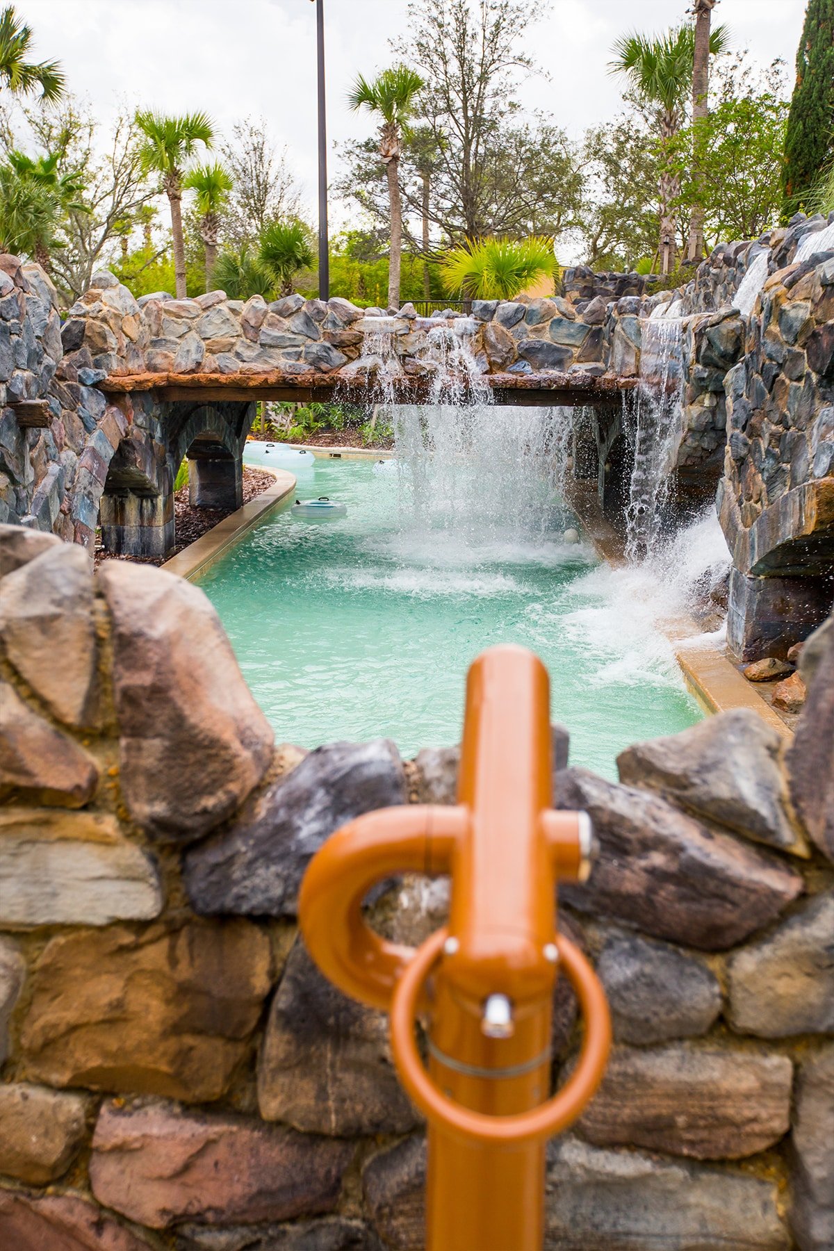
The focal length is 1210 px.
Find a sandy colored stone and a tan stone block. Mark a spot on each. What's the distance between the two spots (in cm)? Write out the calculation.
Sandy colored stone: pixel (179, 706), depth ≈ 145.7 cm
Tan stone block: pixel (146, 1007), depth ≈ 151.7 cm
Difference across the image ≈ 38.5 cm
Depth difference = 151.7 − 145.7 = 6.0 cm
Straight-line distance = √(difference across the image² + depth difference²) = √(38.5² + 6.0²) = 39.0 cm
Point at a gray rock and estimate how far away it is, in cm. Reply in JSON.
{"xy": [673, 869], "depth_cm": 144.9}
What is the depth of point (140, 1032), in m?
1.520
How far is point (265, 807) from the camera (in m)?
1.495
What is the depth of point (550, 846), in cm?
121.6
